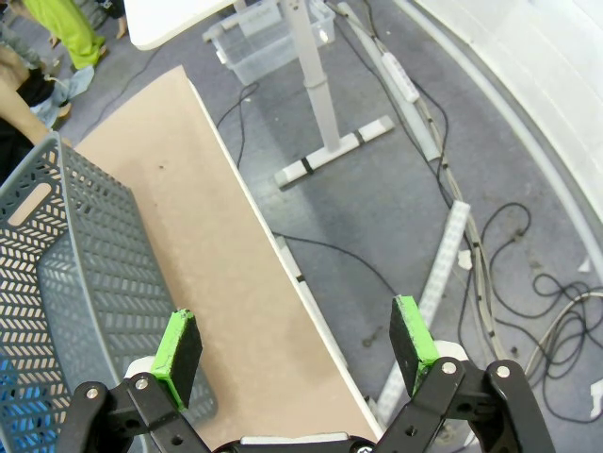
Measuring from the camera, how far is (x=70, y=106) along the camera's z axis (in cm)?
171.3

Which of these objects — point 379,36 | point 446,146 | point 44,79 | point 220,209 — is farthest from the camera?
point 44,79

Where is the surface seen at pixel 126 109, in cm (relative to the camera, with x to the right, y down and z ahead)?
(-23.6, -17.2, 39.8)

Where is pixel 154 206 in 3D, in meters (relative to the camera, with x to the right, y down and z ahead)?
(-0.160, -0.033, 0.348)

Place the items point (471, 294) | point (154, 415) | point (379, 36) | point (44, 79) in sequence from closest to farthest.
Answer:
point (154, 415) → point (471, 294) → point (379, 36) → point (44, 79)

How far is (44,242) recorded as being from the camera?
14.15 inches

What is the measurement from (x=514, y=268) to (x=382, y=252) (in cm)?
49.7

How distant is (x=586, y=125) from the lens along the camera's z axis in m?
0.81

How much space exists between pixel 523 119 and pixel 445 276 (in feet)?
2.42

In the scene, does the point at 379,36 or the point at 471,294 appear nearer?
the point at 471,294

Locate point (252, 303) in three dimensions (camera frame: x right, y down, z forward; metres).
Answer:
(-0.044, 0.060, 0.300)

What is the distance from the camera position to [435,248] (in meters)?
1.14

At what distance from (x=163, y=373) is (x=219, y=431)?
0.24 meters

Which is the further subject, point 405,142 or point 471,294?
point 405,142

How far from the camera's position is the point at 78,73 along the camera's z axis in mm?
1737

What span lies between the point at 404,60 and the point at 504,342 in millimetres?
1207

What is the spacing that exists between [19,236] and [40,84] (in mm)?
1936

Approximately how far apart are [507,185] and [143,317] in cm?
128.0

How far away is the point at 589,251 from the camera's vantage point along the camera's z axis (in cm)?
98.9

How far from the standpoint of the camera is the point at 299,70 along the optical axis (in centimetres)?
141.1

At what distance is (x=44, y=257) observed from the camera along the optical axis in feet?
1.23

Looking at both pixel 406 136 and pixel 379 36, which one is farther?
pixel 379 36

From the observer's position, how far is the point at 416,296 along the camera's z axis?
3.660ft
